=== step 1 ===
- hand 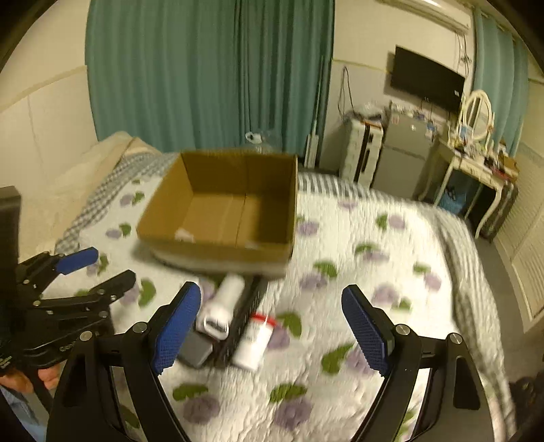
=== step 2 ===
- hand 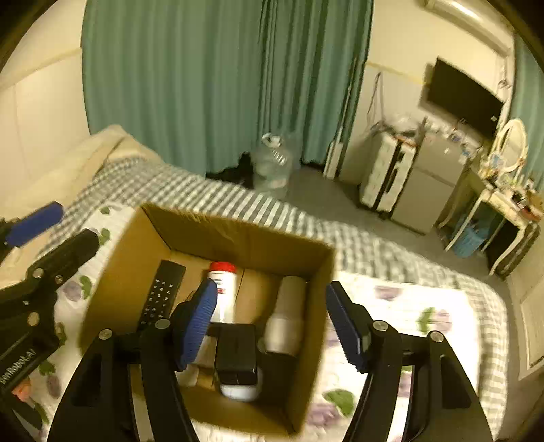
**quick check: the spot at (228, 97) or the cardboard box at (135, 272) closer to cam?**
Should be the cardboard box at (135, 272).

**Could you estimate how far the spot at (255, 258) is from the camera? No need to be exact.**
253 mm from the camera.

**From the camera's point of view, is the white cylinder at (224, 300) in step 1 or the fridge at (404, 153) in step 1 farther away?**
The fridge.

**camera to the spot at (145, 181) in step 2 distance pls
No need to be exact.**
Estimated at 408 mm.

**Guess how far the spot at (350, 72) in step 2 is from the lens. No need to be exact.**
Somewhere near 1340 mm.

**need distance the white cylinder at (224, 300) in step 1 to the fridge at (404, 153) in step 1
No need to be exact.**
Roughly 1712 mm.

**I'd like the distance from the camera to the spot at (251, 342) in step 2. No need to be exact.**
Looks like 191 mm.

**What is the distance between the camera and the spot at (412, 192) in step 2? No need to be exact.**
Roughly 1291 mm from the viewpoint.

